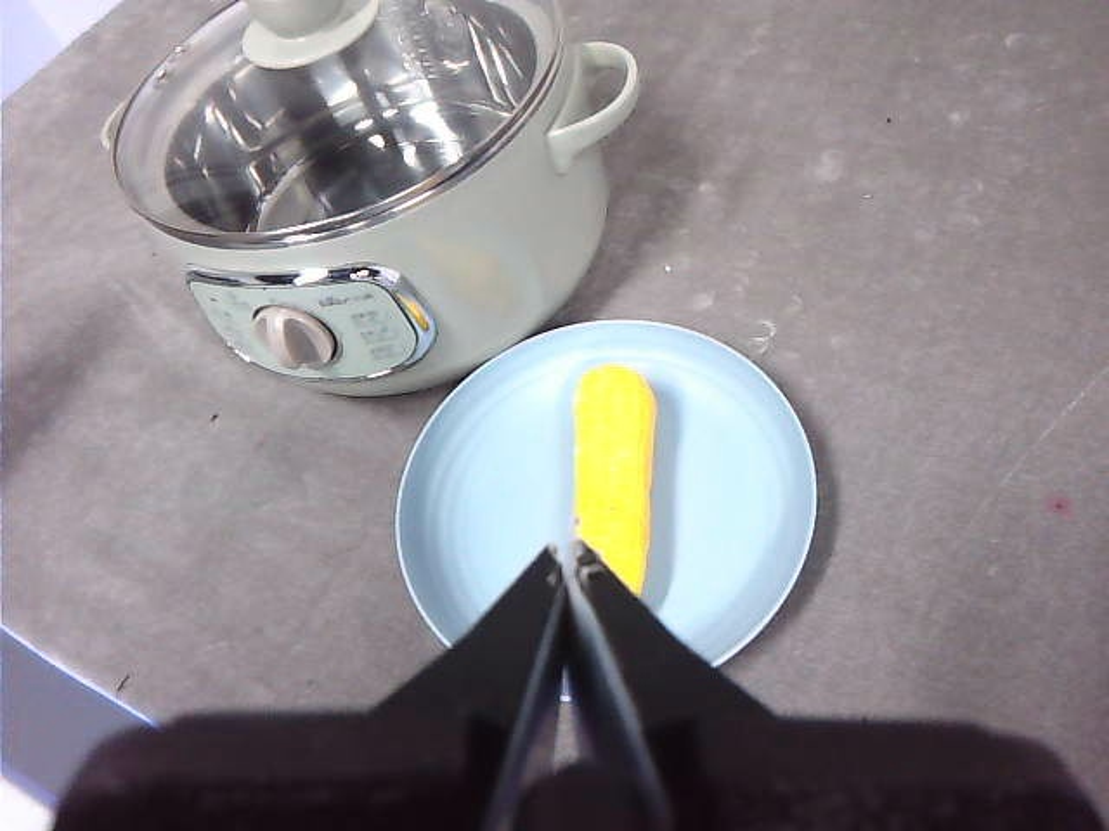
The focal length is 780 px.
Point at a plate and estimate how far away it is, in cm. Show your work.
Location: (487, 483)
Endpoints: (405, 471), (814, 503)
Apparent size = sqrt((814 - 405)^2 + (503 - 471)^2) = 410 px
Actual size: about 19.9 cm
Depth = focal length * actual size / apparent size = 780 * 19.9 / 410 = 37.9 cm
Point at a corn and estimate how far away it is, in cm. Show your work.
Location: (614, 402)
Endpoints: (575, 476), (650, 480)
Apparent size = sqrt((650 - 575)^2 + (480 - 476)^2) = 75 px
Actual size: about 3.5 cm
Depth = focal length * actual size / apparent size = 780 * 3.5 / 75 = 36.4 cm
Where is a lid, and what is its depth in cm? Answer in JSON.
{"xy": [239, 154], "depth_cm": 46.7}
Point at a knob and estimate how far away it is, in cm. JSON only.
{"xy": [298, 338], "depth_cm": 37.4}
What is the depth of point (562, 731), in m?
0.304
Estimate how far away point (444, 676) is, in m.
0.086
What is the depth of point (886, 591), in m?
0.340
